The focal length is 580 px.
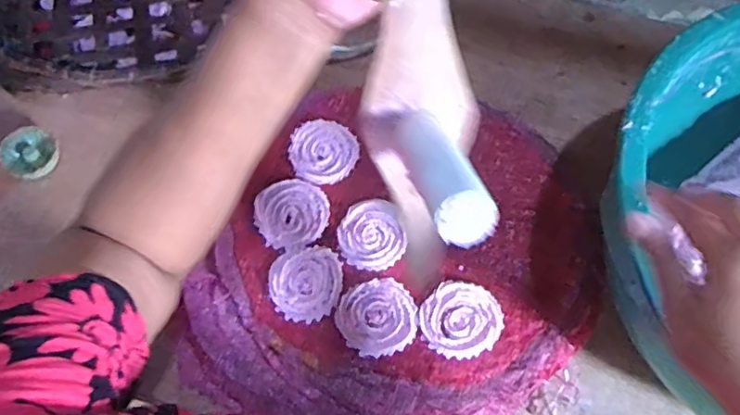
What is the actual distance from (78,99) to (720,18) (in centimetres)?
69.9

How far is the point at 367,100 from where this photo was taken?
0.359 metres

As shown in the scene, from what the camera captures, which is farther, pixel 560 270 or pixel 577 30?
pixel 577 30

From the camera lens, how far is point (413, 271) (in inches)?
23.48

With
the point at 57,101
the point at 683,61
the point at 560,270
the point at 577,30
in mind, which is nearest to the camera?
the point at 683,61

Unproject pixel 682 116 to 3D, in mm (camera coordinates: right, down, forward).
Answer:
(343, -100, 639)

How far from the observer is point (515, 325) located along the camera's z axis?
57.2 cm

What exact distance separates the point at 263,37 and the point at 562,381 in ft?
1.417

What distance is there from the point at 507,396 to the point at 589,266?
0.166 m

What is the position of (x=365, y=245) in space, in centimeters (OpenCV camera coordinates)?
(-0.4, 4.0, 61.0)

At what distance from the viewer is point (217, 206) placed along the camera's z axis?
395 mm

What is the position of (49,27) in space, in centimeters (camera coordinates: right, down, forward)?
(-37.7, -21.2, 68.6)

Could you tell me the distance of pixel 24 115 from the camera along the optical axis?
696mm

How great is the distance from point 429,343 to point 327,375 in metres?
0.102

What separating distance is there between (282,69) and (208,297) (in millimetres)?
335

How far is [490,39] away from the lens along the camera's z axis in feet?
2.528

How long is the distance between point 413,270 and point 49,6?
541 mm

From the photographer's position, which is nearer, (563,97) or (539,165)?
(539,165)

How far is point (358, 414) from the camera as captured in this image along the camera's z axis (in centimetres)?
54.3

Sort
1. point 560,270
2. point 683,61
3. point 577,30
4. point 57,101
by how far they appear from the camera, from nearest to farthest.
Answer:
point 683,61
point 560,270
point 57,101
point 577,30

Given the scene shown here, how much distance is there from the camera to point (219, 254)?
601mm

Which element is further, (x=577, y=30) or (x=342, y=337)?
(x=577, y=30)

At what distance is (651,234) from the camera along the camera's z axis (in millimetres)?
336
